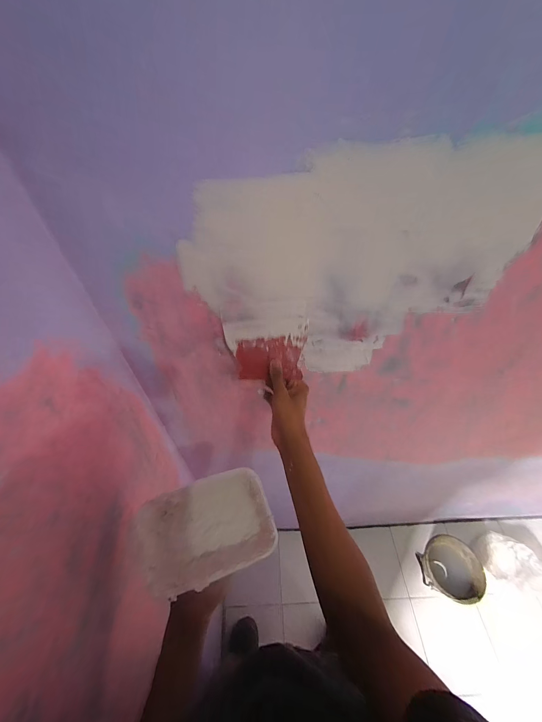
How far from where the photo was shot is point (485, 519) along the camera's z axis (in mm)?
1529

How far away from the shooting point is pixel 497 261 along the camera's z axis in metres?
0.35

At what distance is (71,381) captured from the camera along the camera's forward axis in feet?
1.05

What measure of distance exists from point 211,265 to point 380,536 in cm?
164.5

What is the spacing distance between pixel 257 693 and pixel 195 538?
0.20 meters

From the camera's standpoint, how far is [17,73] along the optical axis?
0.783 feet

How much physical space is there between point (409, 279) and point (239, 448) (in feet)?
1.84

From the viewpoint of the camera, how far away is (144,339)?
42.6cm

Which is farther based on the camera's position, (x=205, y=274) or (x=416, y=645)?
(x=416, y=645)

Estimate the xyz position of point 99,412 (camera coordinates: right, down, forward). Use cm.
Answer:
(-22.9, 6.9, 37.1)

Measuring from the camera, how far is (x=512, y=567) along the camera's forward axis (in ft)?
4.53

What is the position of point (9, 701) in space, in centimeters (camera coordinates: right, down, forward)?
(-20.9, 27.3, 22.2)

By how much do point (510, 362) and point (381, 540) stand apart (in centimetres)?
133.9

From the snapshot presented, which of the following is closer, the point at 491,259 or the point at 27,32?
the point at 27,32

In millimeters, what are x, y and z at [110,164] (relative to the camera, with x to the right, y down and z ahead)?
(-186, -228, 321)

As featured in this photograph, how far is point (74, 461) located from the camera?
0.31 meters

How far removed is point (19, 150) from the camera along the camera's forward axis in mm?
254

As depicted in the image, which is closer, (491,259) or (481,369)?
(491,259)

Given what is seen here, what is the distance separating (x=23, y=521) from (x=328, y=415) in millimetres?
510

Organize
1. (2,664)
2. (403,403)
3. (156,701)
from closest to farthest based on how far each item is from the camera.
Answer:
(2,664) → (156,701) → (403,403)

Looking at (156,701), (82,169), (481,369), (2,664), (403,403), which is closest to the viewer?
(2,664)

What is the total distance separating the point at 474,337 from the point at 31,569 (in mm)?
623

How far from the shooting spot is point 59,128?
27.5cm
